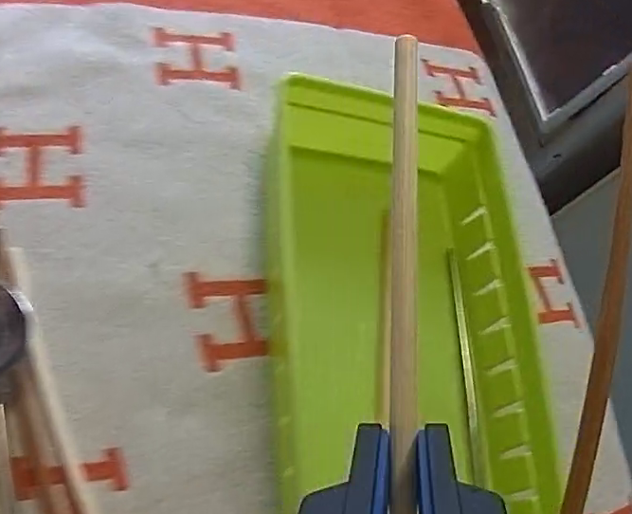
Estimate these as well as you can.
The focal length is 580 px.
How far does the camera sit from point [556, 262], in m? It's roughly 0.336 meters from the lens.
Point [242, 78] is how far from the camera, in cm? I'd say 31.0 centimeters.
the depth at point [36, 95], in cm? 26.2 centimeters from the camera.
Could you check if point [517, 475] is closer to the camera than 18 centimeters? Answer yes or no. no
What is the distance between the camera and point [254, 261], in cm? 26.8 centimeters from the camera.
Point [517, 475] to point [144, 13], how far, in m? Somewhere around 0.313 meters.
